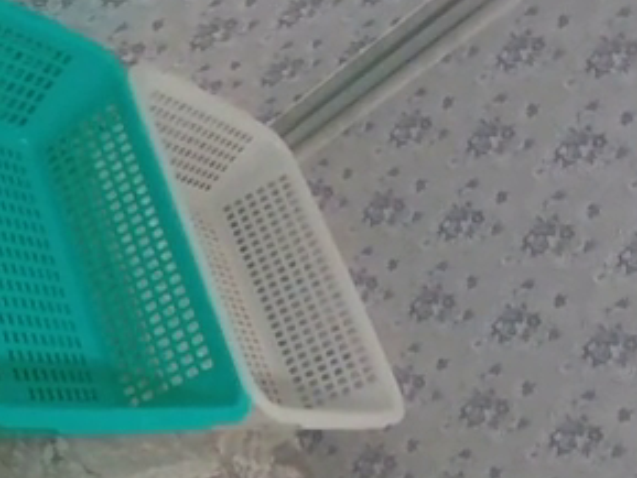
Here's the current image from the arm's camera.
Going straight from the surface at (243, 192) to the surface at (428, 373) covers 27.8cm.
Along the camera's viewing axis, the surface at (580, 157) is 83.7cm out.
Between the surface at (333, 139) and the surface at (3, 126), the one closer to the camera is the surface at (3, 126).
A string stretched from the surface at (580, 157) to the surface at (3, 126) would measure 52.2cm.
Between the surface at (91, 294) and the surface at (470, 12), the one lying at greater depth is the surface at (470, 12).
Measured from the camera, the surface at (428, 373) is 87.6cm away.
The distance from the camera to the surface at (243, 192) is 95.5cm.
